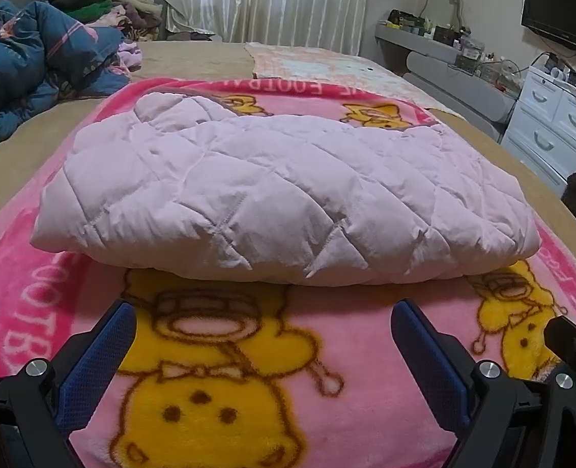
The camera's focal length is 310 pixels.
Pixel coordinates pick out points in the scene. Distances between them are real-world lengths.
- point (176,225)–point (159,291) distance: 8.9cm.
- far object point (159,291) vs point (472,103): Point (472,103).
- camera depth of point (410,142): 39.9cm.
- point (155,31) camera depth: 199.9cm.
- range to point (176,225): 22.1cm.
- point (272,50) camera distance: 146.0cm.
